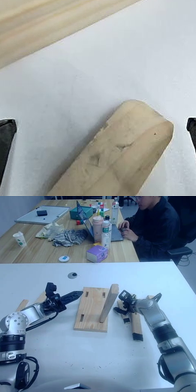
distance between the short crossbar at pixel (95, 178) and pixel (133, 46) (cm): 7.7
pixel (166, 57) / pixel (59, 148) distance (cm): 7.6
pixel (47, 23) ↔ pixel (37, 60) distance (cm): 1.8
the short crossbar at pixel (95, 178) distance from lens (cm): 8.3
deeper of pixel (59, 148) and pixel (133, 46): pixel (133, 46)
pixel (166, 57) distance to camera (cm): 12.8
